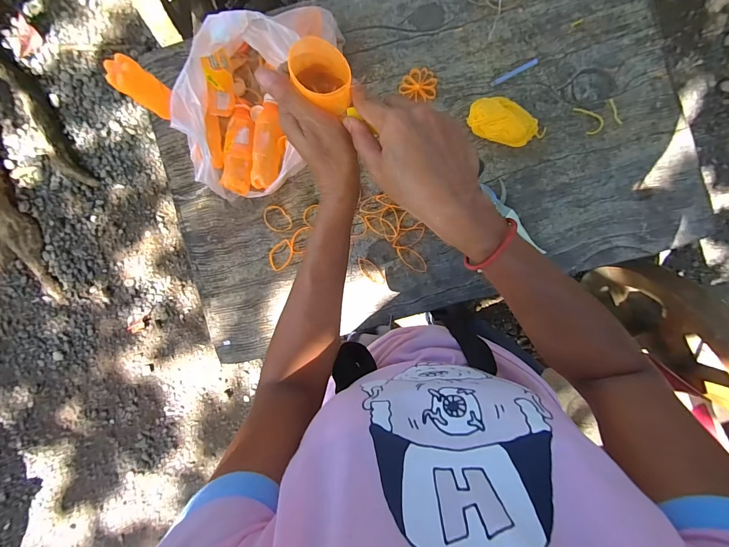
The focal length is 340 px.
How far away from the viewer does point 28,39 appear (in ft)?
4.592

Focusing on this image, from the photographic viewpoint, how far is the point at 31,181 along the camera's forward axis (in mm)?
1395

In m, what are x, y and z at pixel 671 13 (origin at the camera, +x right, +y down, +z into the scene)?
(1.126, -0.954, 1.240)

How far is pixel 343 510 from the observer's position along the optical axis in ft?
0.621

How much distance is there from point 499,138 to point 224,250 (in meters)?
0.533

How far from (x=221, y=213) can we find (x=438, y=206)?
0.510m

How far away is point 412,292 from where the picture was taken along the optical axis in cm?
62.3

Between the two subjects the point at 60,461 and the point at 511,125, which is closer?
the point at 511,125

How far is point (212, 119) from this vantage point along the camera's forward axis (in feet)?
1.989

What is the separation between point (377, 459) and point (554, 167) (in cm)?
58.8

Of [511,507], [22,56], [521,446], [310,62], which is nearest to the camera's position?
[511,507]

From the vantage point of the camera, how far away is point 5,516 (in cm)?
142.2

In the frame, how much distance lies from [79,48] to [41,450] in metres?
1.672

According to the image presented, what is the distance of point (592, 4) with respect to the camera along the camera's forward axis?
58.8cm

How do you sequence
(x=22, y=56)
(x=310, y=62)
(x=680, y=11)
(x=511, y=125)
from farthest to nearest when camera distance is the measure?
(x=22, y=56) > (x=680, y=11) > (x=511, y=125) > (x=310, y=62)

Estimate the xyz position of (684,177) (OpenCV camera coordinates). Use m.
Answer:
(0.550, -0.165, 0.582)

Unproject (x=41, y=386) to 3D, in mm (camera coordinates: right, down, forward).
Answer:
(-1351, 473, 1415)

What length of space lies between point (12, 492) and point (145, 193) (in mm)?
1373

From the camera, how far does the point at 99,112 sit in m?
1.401

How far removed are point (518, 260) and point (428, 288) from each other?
35.0cm

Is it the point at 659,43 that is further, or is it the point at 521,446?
the point at 659,43

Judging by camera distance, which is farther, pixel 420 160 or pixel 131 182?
pixel 131 182

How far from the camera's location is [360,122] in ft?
0.928
